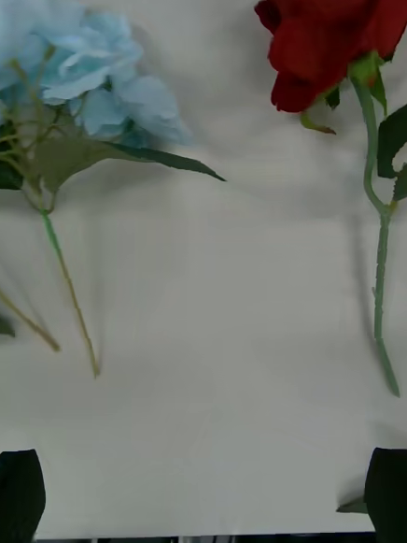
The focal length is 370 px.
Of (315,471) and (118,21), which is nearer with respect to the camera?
(118,21)

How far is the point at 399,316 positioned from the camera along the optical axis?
0.274 metres

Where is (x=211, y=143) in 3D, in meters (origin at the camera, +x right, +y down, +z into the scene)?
(0.005, -0.082, 0.238)

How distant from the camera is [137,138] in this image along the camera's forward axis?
0.767 feet

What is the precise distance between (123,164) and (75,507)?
0.401 m

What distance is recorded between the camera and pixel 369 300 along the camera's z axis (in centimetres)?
27.1

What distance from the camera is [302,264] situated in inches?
10.45

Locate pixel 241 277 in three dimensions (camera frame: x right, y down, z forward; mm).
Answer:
(28, 4, 274)

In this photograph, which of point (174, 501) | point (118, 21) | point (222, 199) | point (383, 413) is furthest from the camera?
point (174, 501)

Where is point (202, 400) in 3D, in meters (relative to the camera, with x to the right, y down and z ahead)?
(-0.001, 0.116, 0.328)

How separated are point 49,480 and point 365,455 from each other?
0.337m

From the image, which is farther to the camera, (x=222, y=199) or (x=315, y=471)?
(x=315, y=471)

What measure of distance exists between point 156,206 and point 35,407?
24.6 centimetres

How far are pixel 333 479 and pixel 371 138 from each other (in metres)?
0.313

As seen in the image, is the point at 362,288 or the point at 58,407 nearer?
the point at 362,288

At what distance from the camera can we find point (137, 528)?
0.421m

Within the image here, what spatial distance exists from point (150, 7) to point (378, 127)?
151 millimetres

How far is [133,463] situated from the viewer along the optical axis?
37.4 cm

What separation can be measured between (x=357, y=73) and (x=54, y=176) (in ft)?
0.561

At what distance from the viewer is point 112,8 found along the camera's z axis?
21.3cm

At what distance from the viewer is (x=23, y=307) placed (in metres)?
0.308

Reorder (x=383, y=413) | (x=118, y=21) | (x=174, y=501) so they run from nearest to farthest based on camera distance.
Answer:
(x=118, y=21) → (x=383, y=413) → (x=174, y=501)

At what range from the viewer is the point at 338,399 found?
312mm
